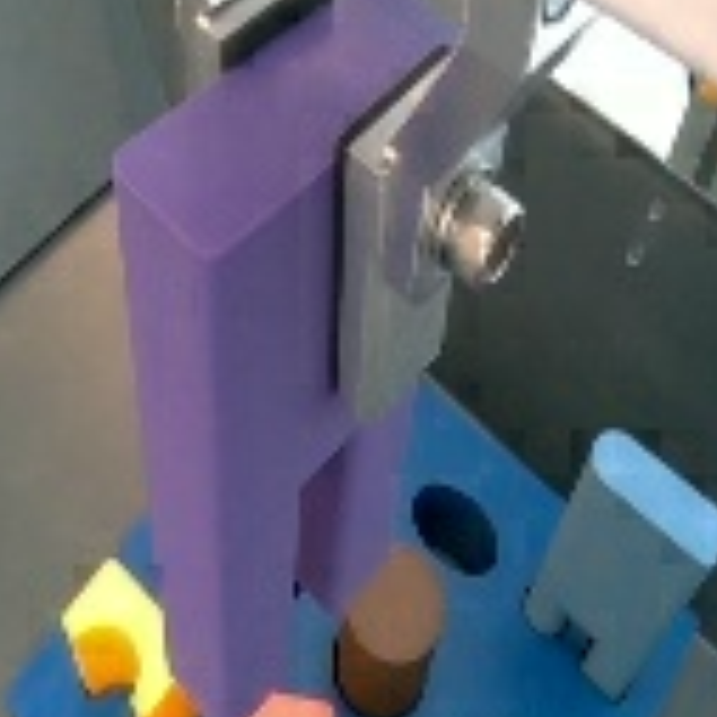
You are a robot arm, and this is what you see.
### What's the distance from my viewpoint to the point at (381, 341), in inches? No need to be exact. Say it as you would aloud.
Five inches

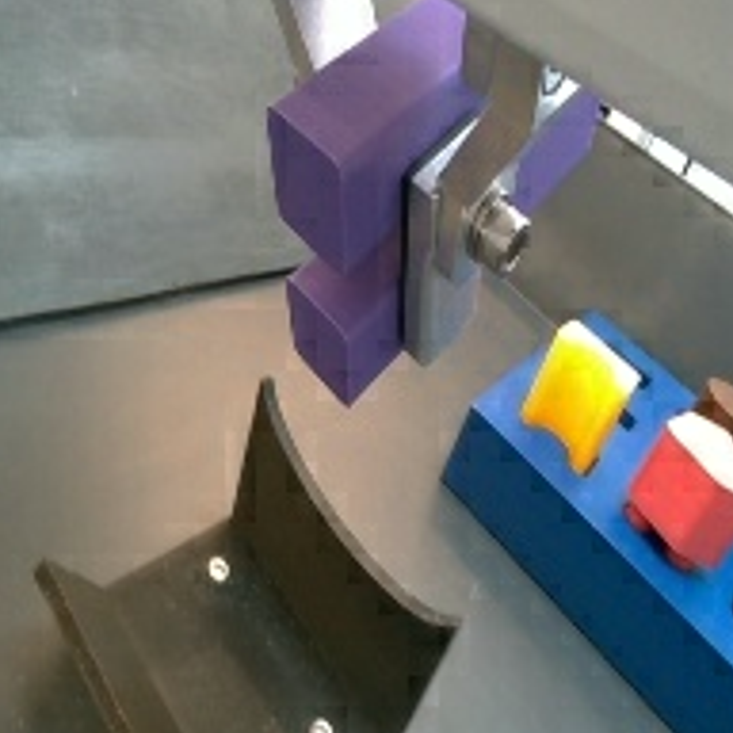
### What's the distance from my viewpoint to the point at (708, 192), in inches? No need to be exact. Say it as you would aloud.
Twenty-two inches

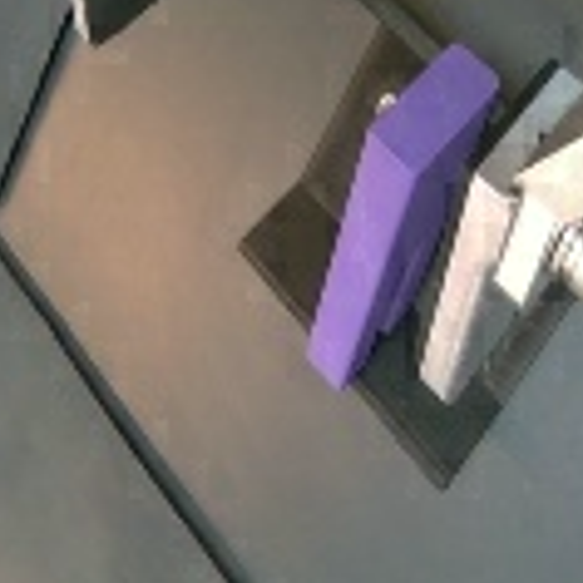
### What's the distance from my viewpoint to the point at (239, 506), in inches? No need to be exact. Say it as you would aloud.
Sixteen inches

